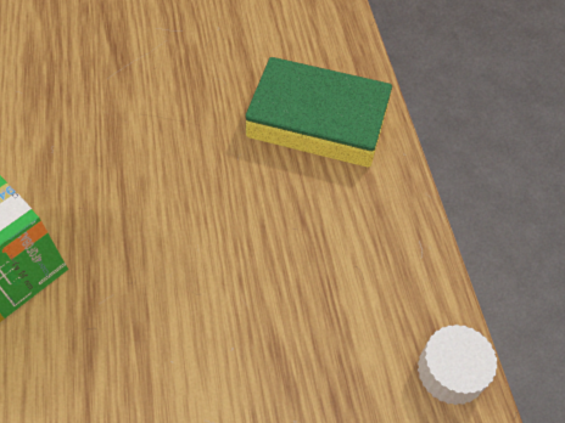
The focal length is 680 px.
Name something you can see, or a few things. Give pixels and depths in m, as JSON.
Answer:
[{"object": "sponge", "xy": [318, 111], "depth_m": 0.511}, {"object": "cap", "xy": [457, 365], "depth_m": 0.416}]

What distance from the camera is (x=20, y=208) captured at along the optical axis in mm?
409

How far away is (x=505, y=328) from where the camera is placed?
1428mm

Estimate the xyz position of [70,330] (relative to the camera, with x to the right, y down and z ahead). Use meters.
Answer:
(-0.141, 0.079, 0.448)

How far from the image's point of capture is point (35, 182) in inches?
19.93

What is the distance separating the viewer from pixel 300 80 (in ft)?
1.726

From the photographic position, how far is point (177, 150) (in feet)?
1.719

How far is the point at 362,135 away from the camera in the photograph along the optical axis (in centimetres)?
50.0

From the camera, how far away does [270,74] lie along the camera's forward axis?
0.529m

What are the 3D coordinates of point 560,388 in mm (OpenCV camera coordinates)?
(545, 347, 1368)

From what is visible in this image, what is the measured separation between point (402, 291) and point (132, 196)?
20.7 cm

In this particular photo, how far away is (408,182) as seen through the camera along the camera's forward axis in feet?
1.682
